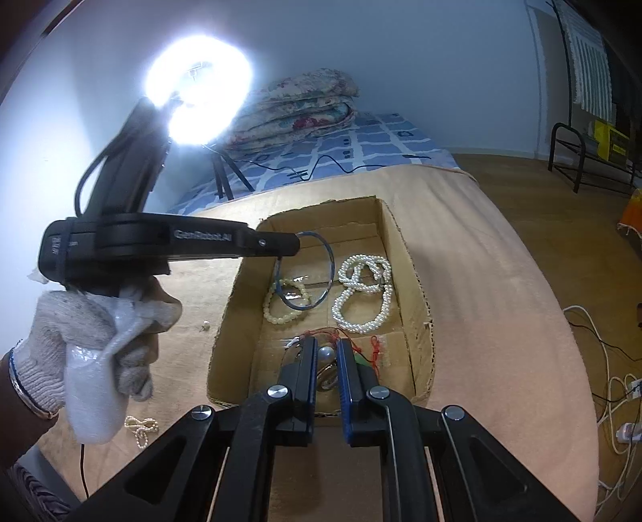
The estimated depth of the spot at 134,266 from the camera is 0.107 meters.
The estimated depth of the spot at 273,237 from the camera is 0.178 meters.
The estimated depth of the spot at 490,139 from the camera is 1.232 meters.
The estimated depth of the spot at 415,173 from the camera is 0.477 meters.
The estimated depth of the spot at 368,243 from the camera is 0.336 meters.
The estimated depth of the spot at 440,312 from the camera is 0.242 meters.
